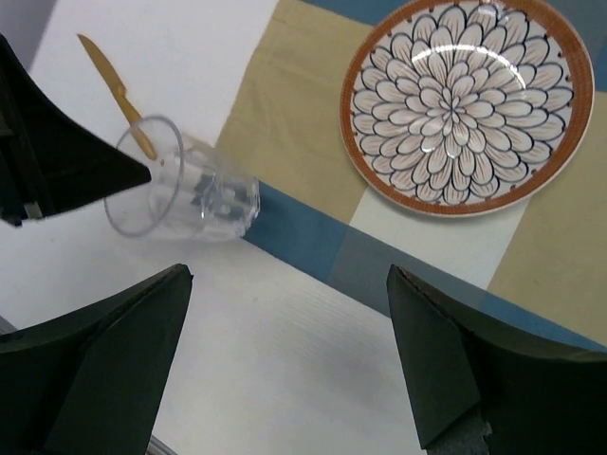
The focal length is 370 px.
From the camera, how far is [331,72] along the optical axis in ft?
1.270

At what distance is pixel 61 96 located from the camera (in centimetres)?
50.5

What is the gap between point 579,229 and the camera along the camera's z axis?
31.6 centimetres

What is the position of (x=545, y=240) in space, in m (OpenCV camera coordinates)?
(0.212, 0.006, 0.322)

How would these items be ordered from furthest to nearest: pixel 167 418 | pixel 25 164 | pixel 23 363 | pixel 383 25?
pixel 167 418, pixel 383 25, pixel 25 164, pixel 23 363

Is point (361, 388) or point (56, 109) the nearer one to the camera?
point (56, 109)

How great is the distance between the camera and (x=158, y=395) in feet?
0.393

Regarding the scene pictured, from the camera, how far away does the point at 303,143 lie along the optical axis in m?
0.392

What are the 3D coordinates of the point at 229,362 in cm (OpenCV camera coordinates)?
(-8.3, 14.3, 40.9)

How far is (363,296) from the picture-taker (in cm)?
36.7

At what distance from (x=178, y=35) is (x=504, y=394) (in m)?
0.510

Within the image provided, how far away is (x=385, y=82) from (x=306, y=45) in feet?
0.332

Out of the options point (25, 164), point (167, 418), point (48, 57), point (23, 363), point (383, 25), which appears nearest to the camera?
point (23, 363)

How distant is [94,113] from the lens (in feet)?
1.593

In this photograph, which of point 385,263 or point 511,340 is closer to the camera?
point 511,340

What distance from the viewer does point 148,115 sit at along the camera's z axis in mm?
458

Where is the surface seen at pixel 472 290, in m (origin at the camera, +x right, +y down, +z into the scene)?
(0.154, 0.052, 0.337)

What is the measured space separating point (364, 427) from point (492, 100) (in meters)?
0.335

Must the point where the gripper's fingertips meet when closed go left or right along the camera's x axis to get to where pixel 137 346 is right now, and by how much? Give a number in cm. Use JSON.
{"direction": "left", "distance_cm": 4.0}

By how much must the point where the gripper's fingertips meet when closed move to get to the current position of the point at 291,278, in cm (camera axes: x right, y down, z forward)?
(-0.7, 3.1, 24.3)

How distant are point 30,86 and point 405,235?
305mm

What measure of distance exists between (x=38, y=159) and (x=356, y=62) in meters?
0.274

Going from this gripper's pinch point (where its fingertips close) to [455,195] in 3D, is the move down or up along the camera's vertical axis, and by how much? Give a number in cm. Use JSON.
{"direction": "up", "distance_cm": 5.0}

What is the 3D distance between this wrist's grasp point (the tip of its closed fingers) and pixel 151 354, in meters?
0.058

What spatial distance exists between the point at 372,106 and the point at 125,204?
242 mm

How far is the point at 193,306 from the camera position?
42.6 cm
